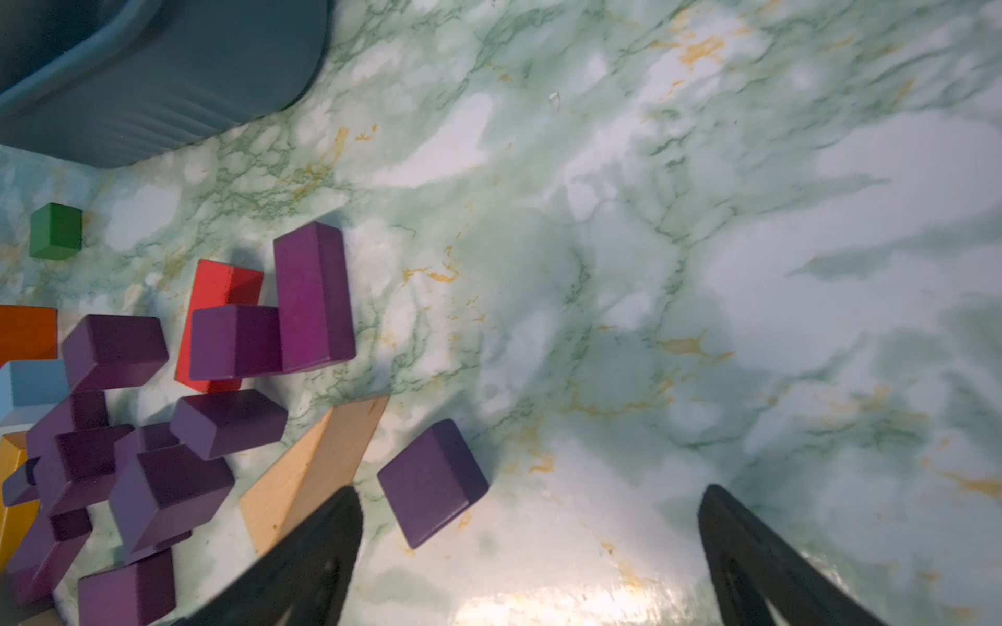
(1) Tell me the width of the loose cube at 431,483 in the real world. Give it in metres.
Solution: 0.034 m
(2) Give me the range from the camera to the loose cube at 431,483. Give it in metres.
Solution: 0.124 m
